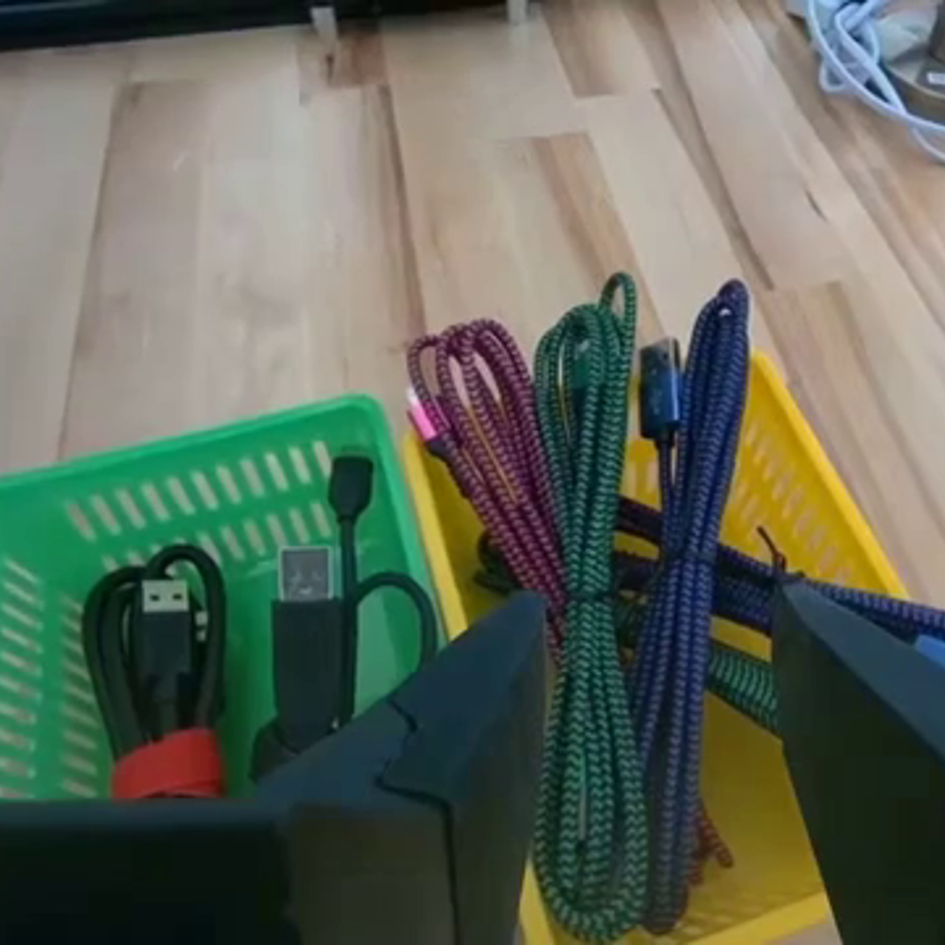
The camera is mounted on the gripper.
Query: Would the green basket at [216, 489] remain out ahead of the end effector after it moves 100 mm forward?
Result: Yes.
Query: how much left or right till im lined up with the yellow basket at [759, 901]
Result: Right by 29 mm.
Query: L/R offset to the green basket at [216, 489] from the tips?
Result: Left by 120 mm.
